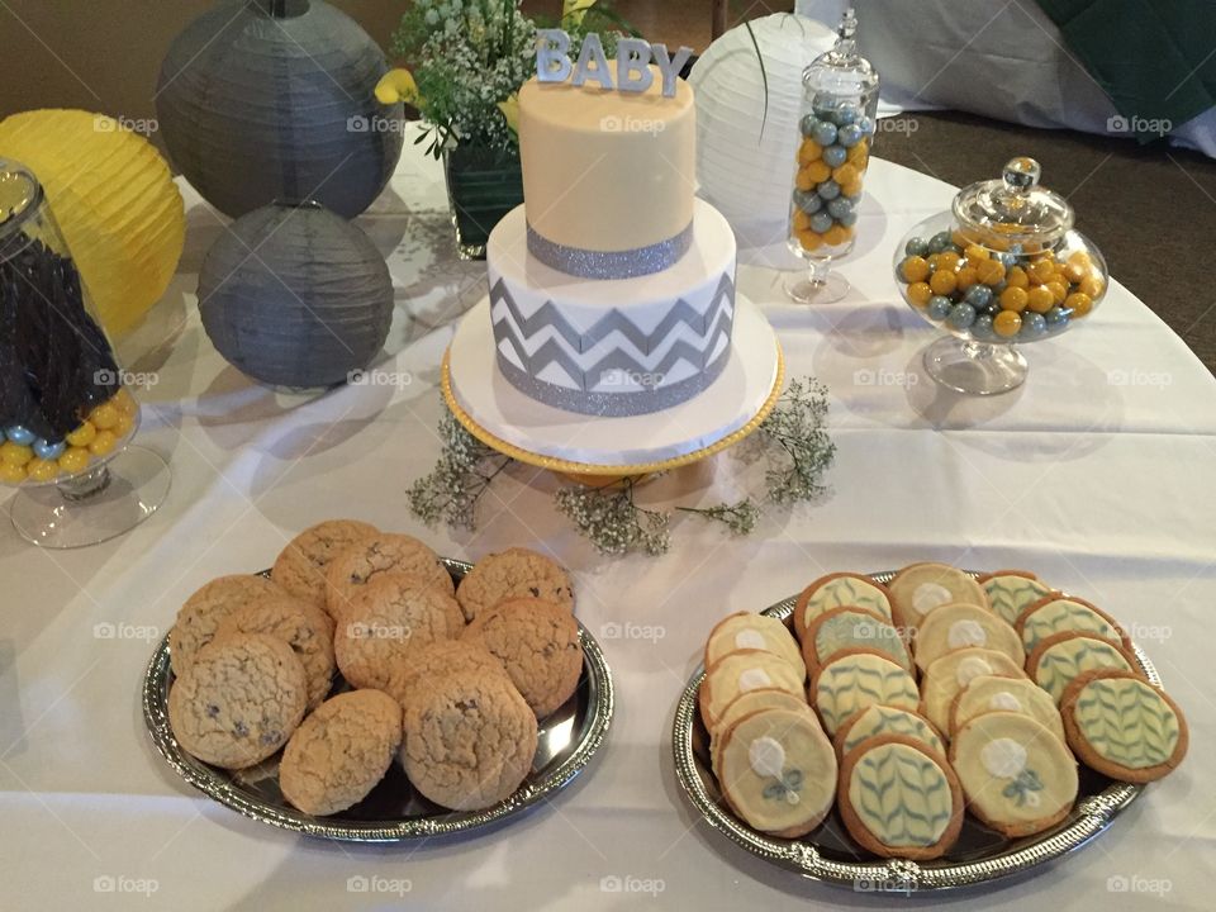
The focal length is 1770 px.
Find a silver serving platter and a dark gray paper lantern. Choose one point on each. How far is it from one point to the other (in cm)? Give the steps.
Silver serving platter: at (880, 872), depth ≈ 133.4 cm
Dark gray paper lantern: at (295, 295), depth ≈ 169.5 cm
Offset in the image plane ≈ 68.8 cm
Depth offset = 169.5 − 133.4 = 36.1 cm
Distance = √(offset in the image plane² + depth offset²) = √(68.8² + 36.1²) = 77.7 cm
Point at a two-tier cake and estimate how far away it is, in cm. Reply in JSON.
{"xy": [611, 255], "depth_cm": 154.7}
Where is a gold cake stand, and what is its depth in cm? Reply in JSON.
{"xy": [608, 471], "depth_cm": 155.7}
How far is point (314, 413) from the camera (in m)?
1.79
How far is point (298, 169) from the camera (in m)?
1.87
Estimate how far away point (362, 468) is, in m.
1.73
